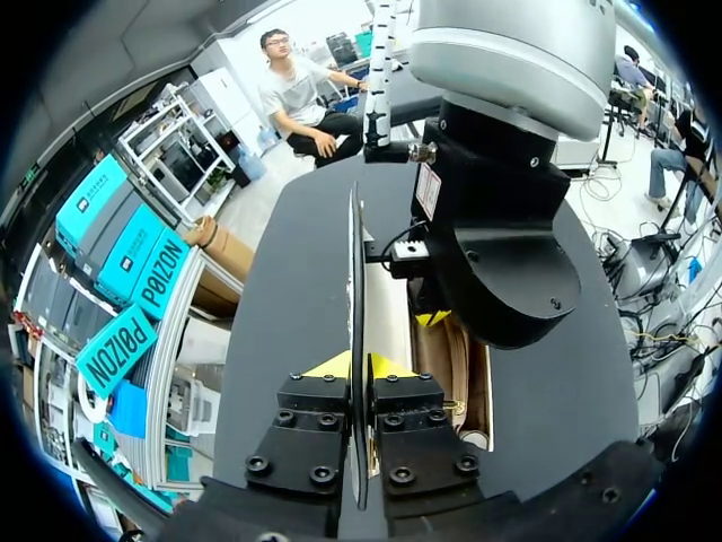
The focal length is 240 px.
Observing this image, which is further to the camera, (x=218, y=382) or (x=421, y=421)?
(x=218, y=382)

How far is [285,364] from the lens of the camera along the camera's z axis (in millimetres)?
357

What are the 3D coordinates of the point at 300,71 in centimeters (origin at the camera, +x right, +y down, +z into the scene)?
(-41.0, -135.0, 118.8)

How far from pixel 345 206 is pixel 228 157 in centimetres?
353.3

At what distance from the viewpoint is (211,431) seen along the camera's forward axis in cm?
83.9

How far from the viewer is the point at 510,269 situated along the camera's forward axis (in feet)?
0.274

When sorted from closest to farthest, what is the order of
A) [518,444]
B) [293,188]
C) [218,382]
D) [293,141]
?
[518,444]
[293,188]
[218,382]
[293,141]

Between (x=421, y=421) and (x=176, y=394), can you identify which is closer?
(x=421, y=421)

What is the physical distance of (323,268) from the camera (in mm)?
443

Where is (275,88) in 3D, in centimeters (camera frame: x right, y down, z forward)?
(-55.6, -118.2, 116.8)

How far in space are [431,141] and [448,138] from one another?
0.016 meters

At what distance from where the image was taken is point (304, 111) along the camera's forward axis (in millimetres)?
1349

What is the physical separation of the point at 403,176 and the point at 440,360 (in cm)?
41.7

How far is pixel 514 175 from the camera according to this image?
79 mm

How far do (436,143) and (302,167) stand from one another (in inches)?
118.40

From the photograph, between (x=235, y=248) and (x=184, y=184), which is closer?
(x=235, y=248)

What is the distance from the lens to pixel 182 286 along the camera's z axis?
729mm

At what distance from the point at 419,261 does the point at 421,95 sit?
1.045m

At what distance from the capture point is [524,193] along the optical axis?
86 mm

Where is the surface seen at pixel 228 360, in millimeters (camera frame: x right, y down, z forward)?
(-268, 187, 406)

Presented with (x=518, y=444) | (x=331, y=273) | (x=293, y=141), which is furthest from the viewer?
(x=293, y=141)

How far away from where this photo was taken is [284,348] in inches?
14.78

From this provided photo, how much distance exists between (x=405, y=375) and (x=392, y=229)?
36.1 centimetres
